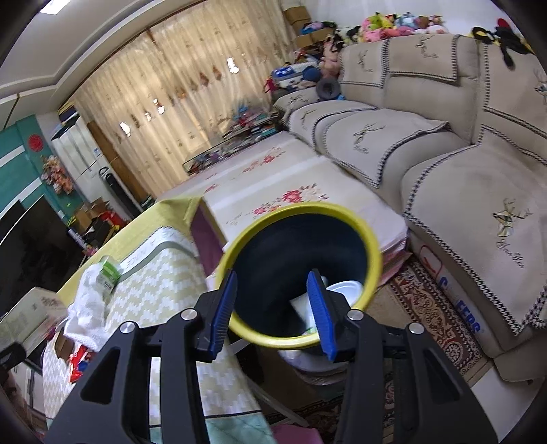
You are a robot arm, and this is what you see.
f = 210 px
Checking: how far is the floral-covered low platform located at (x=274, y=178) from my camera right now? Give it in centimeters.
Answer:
The depth is 149.4 centimeters.
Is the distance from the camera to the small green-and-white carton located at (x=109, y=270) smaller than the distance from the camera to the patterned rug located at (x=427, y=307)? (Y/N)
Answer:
Y
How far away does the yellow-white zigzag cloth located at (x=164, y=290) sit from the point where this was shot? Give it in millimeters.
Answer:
Estimated at 257 millimeters.
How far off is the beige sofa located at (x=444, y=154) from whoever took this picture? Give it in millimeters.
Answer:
I'd estimate 590 millimeters.
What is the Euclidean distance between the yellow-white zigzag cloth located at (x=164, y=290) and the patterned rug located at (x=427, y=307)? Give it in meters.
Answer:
My estimate is 0.923 meters.
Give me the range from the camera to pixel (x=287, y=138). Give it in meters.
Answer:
2.018 meters, roughly.
